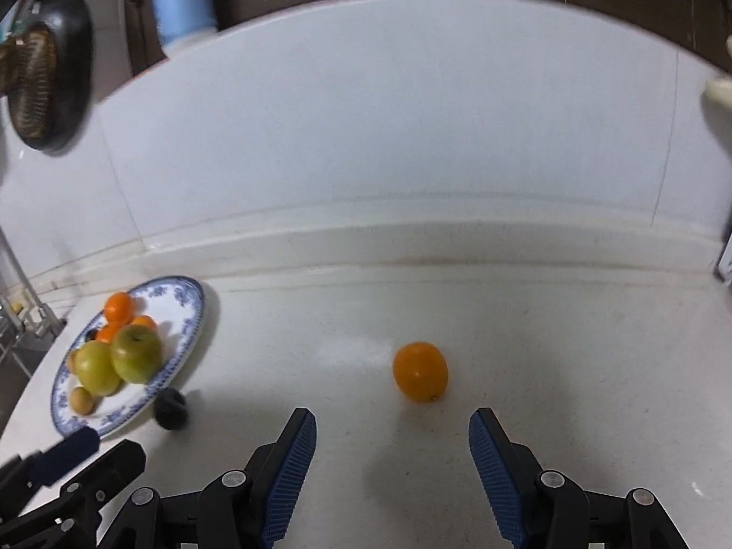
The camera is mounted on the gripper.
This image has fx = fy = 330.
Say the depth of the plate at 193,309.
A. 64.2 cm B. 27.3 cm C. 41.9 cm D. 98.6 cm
B

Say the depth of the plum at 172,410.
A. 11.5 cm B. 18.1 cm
B

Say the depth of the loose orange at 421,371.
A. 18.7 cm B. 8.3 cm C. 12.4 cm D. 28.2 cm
A

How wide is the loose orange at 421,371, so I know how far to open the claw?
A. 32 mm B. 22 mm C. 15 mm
A

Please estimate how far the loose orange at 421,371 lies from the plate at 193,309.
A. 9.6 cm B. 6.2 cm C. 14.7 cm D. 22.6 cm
D

